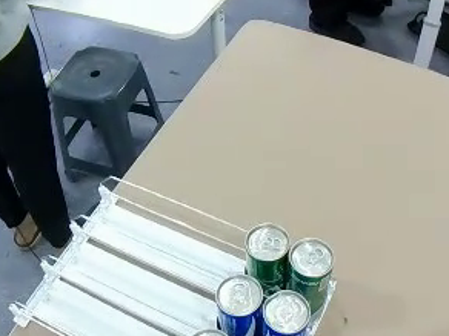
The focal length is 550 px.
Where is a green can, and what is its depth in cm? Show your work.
Location: (312, 258)
Edge pixels: (291, 276), (331, 276)
Size in the image = 331 - 291 = 40 px
Actual size ~ 4.5 cm
Depth = focal length * actual size / size in the image = 550 * 4.5 / 40 = 61.9 cm
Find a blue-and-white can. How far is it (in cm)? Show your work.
Location: (240, 293)
Edge pixels: (219, 313), (260, 313)
Size in the image = 260 - 219 = 41 px
Actual size ~ 4.5 cm
Depth = focal length * actual size / size in the image = 550 * 4.5 / 41 = 60.4 cm
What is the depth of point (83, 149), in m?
2.084
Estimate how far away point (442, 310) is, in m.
0.742
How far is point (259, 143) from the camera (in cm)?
90.5
